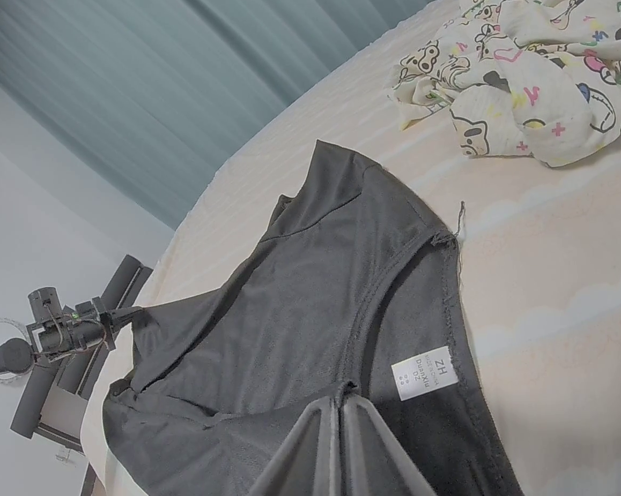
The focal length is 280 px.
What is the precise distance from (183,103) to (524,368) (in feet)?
6.56

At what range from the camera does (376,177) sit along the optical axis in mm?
246

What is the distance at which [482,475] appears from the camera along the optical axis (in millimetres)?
82

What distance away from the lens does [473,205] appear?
17.5 centimetres

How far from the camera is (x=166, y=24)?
1210 mm

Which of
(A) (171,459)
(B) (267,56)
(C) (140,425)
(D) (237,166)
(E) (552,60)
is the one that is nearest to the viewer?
(E) (552,60)

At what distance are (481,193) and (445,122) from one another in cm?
12.8

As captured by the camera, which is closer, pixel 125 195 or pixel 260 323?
pixel 260 323

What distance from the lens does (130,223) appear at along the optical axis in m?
2.19

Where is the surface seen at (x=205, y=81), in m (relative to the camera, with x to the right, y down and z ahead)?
(-0.632, -0.987, 1.460)

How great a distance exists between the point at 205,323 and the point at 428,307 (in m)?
0.29

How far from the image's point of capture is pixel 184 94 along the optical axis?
5.037 ft

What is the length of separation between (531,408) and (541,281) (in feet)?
0.21

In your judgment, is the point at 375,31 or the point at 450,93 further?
the point at 375,31

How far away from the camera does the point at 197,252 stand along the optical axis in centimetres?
67.1

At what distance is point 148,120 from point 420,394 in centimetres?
218.6

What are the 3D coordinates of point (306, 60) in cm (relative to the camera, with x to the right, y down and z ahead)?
(-3.3, -97.8, 129.4)

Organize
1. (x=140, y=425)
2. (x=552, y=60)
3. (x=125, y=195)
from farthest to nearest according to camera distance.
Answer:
(x=125, y=195) → (x=140, y=425) → (x=552, y=60)

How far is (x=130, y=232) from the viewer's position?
2.19 m

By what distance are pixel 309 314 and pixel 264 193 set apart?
1.243 ft

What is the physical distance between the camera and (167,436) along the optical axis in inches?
9.69

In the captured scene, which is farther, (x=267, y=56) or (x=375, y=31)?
(x=267, y=56)

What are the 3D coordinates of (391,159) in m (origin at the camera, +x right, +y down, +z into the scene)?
(0.088, -0.098, 0.289)
